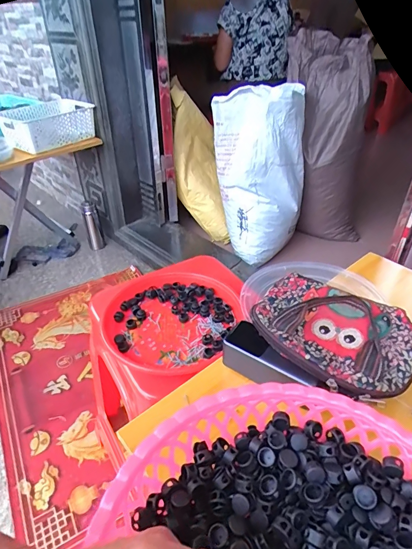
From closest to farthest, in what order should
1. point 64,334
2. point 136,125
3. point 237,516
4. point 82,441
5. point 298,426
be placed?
point 237,516 → point 298,426 → point 82,441 → point 64,334 → point 136,125

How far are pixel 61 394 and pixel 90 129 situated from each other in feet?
3.210

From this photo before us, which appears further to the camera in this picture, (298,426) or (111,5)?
(111,5)

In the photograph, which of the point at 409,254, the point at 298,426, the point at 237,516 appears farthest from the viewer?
the point at 409,254

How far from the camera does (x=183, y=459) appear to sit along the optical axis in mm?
337

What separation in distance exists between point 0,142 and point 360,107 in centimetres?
129.7

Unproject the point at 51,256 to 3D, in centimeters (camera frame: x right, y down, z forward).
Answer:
(-68.0, -7.9, 157.6)

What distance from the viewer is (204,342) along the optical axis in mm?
576

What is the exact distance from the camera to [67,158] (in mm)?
1710

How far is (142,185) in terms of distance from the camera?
5.336 ft

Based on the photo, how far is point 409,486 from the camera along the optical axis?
308 millimetres

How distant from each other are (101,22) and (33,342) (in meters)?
1.318

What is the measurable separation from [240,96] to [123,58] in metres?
0.511

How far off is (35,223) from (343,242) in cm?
148.3

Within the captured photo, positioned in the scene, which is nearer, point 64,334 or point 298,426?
point 298,426

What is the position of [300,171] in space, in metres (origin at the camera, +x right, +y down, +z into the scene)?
(0.376, -0.407, 1.424)

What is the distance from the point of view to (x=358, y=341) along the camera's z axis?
1.523 ft

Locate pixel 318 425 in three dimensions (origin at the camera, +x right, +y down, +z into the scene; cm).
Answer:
(11.0, 14.8, 35.2)

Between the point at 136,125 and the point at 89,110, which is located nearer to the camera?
the point at 89,110

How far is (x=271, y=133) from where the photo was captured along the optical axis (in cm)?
129.8

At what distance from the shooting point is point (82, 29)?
1.385 metres

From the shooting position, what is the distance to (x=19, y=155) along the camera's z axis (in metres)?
1.167

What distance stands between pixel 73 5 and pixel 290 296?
1.519 meters
